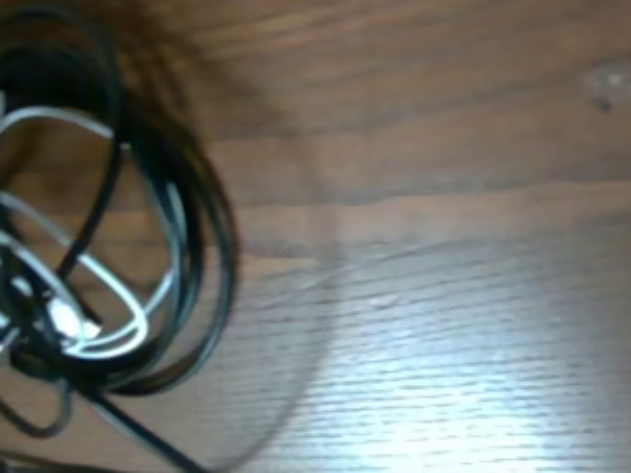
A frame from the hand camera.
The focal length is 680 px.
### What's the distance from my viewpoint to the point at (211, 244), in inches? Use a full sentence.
From the lens, the point at (211, 244) is about 10.4 in away.

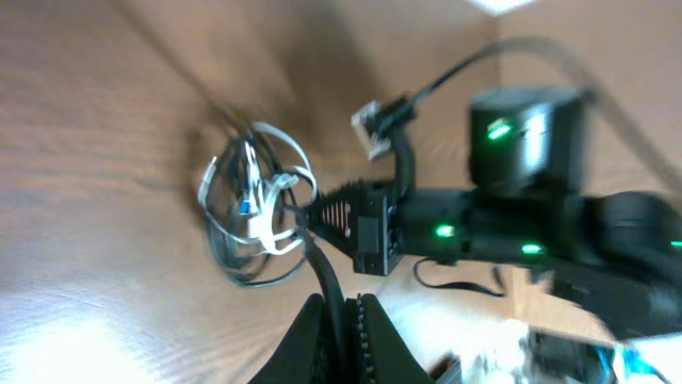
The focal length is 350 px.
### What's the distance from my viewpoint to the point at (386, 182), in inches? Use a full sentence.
From the lens, the point at (386, 182) is about 11.3 in away.

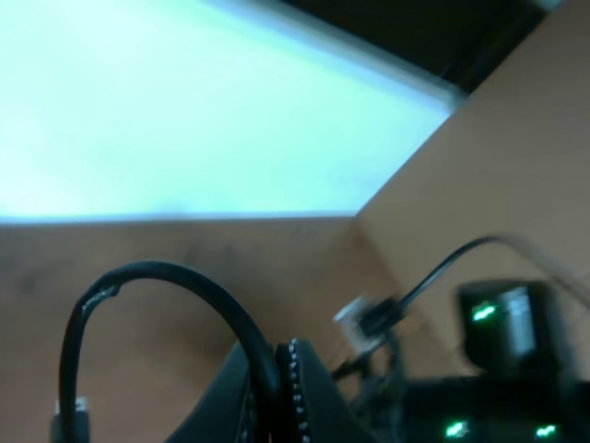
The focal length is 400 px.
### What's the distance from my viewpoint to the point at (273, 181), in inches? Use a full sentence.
From the lens, the point at (273, 181) is about 30.3 in away.

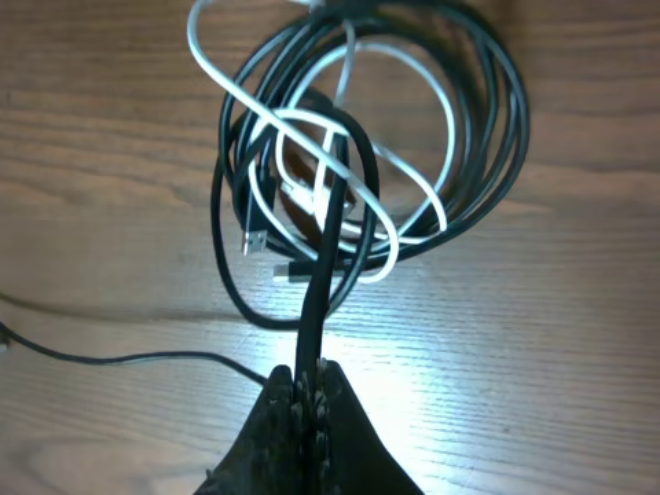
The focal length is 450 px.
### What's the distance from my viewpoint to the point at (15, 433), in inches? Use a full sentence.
From the lens, the point at (15, 433) is about 13.5 in away.

